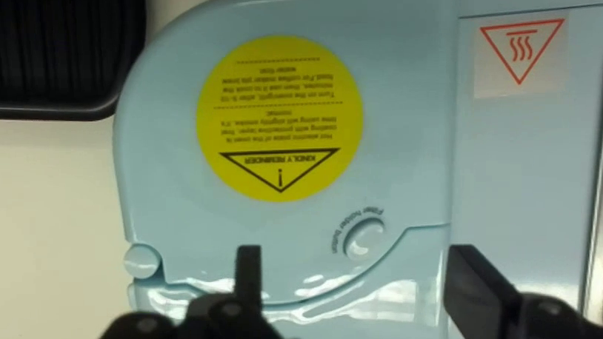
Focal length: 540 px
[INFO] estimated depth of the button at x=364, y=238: 22.9cm
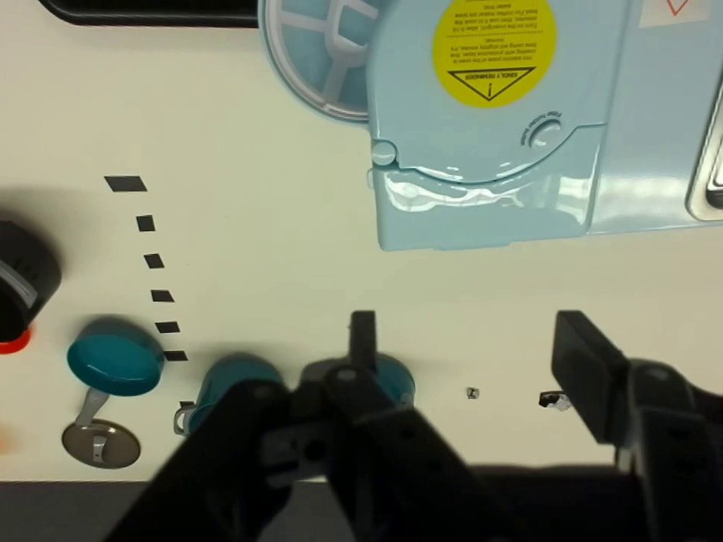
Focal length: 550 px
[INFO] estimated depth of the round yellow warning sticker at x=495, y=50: 29.7cm
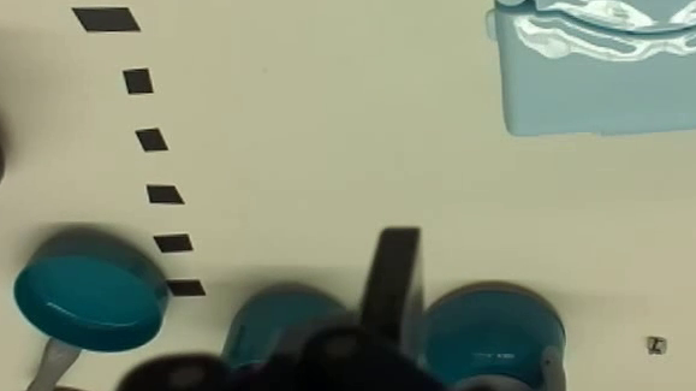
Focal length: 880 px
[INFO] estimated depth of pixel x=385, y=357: 11.6cm
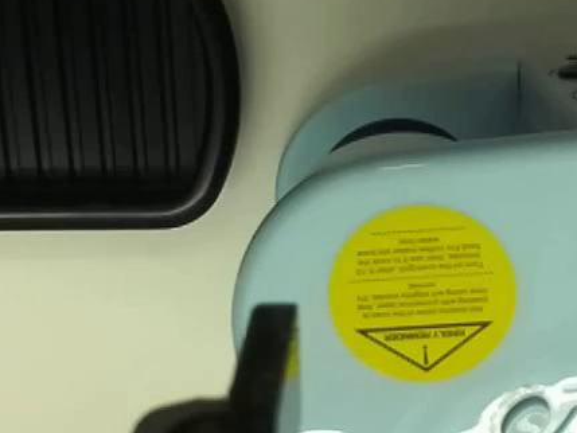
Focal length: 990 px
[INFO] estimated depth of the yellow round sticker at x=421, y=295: 34.1cm
